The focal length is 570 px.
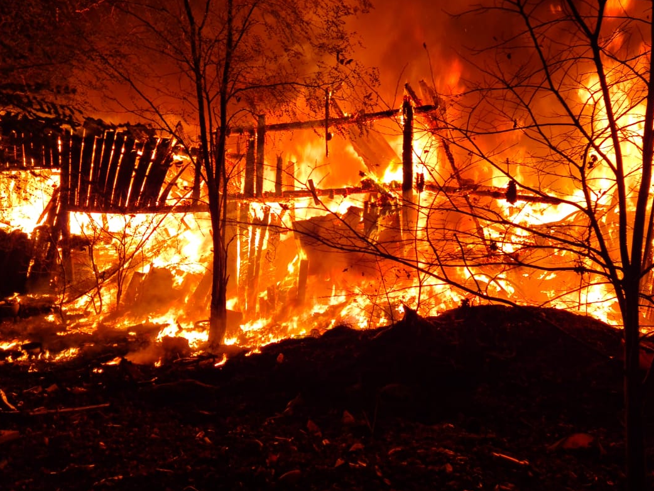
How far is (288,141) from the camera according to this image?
10.9 m

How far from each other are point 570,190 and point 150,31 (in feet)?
25.0

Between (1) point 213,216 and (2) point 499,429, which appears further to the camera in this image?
(1) point 213,216

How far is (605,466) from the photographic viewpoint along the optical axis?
379 cm

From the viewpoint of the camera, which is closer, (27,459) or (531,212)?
(27,459)

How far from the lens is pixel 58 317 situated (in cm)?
1052

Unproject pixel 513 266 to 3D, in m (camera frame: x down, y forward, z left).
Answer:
(0.12, 3.11, -1.02)

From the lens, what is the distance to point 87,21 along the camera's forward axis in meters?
8.82

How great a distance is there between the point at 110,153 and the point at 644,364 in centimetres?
997

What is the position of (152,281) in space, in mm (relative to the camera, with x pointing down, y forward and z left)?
(684, 10968, 3319)

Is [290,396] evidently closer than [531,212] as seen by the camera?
Yes

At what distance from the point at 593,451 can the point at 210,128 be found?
6586 millimetres

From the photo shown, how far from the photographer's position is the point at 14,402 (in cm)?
586

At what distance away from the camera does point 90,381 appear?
6.41 m

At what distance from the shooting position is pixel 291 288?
10.0m

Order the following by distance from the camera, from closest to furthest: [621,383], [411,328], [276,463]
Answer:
1. [276,463]
2. [621,383]
3. [411,328]

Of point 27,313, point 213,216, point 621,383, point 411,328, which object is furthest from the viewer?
point 27,313

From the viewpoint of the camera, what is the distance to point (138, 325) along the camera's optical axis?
9991 mm

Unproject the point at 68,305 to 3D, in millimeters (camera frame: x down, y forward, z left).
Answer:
(1159, 11192, 5001)

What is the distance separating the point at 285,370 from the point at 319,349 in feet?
2.22

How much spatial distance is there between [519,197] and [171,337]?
5.45 m

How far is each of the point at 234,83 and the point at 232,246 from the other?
3.17 metres

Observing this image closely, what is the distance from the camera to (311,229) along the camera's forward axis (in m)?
9.77
